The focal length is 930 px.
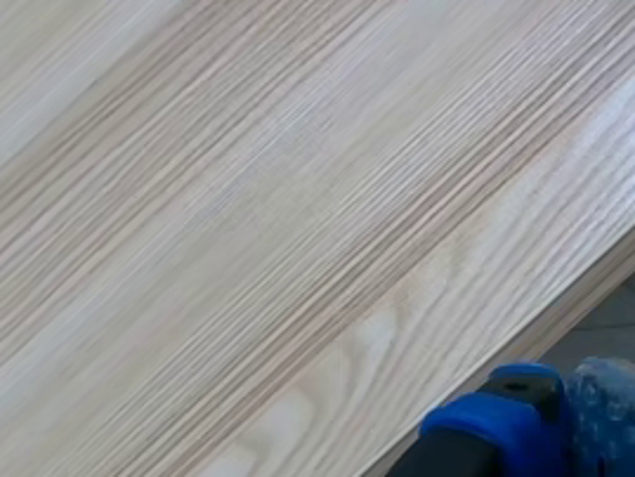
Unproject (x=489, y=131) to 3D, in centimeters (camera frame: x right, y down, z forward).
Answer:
(4.7, -2.9, 25.6)

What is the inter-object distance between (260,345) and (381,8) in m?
0.116

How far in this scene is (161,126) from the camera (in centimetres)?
33.2

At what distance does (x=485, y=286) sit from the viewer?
23.3 centimetres

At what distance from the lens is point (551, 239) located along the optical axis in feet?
0.753

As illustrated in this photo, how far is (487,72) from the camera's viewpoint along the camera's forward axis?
0.267 m

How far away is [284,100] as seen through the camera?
30.7 centimetres

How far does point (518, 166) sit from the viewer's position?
246 mm

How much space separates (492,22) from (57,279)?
0.161 metres

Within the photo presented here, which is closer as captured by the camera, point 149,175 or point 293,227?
point 293,227

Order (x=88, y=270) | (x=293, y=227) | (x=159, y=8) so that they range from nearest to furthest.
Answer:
1. (x=293, y=227)
2. (x=88, y=270)
3. (x=159, y=8)

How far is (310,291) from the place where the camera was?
0.861ft

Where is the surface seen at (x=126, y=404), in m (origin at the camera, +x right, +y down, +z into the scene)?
(-0.054, 0.049, 0.278)

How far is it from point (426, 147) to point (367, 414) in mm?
79

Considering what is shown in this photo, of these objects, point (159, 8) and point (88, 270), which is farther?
point (159, 8)

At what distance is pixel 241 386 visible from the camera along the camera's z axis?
25.8 cm

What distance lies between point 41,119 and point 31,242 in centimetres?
5.6

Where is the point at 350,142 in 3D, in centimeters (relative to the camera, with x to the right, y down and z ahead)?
(1.1, -2.8, 28.2)

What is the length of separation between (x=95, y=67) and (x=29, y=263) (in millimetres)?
81

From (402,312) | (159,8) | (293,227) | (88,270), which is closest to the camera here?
(402,312)

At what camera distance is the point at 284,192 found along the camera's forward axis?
11.28 inches

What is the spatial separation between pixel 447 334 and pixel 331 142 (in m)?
0.080

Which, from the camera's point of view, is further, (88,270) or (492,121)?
(88,270)
